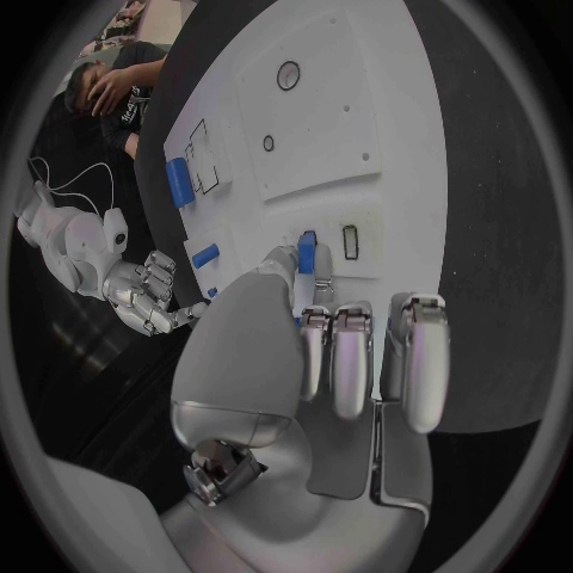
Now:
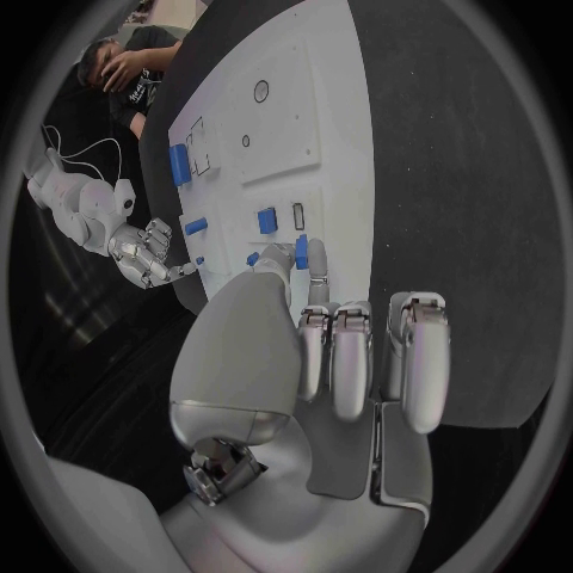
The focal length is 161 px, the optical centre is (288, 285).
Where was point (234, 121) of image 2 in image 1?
[249, 118]
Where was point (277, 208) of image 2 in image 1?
[319, 231]
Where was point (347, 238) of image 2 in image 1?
[412, 268]
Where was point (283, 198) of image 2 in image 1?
[327, 219]
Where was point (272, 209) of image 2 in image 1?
[312, 233]
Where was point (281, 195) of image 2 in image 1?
[323, 214]
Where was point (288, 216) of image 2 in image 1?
[335, 242]
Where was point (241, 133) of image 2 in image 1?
[261, 133]
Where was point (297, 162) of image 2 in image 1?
[350, 171]
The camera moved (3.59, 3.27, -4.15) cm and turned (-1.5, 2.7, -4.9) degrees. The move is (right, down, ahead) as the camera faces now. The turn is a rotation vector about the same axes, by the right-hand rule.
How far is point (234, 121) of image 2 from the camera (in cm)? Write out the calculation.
Same point in image 1: (249, 118)
Lens distortion: too large to triangulate
Depth ≈ 15.4 cm
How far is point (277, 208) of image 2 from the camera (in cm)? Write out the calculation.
Same point in image 1: (319, 231)
Lens distortion: too large to triangulate
Depth ≈ 17.4 cm
